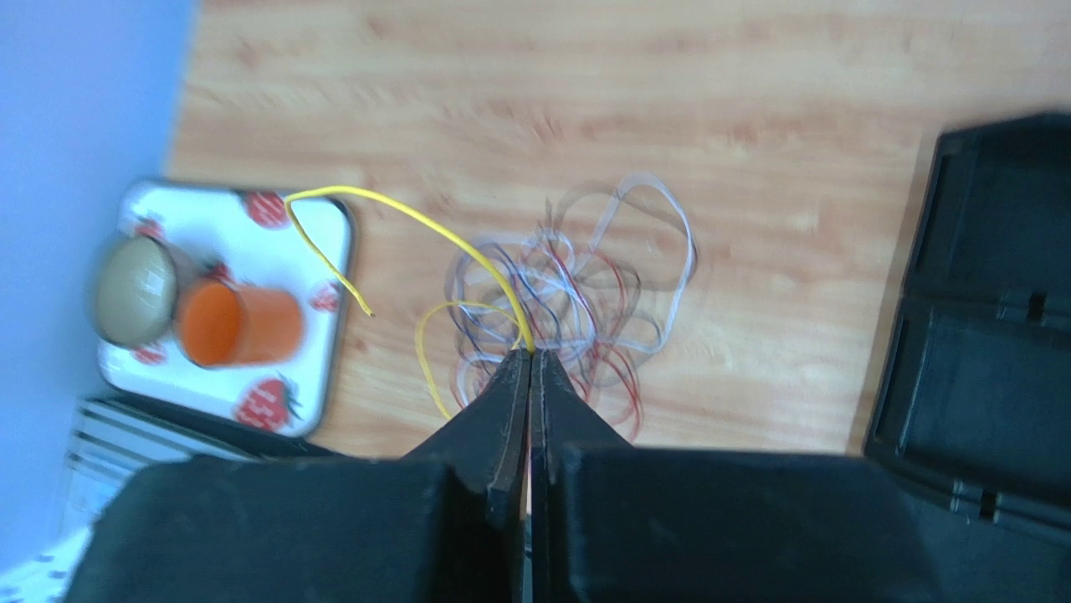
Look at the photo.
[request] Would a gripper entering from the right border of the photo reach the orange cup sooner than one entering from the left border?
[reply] no
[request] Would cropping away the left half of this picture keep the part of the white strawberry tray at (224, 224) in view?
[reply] no
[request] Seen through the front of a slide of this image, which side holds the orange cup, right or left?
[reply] left
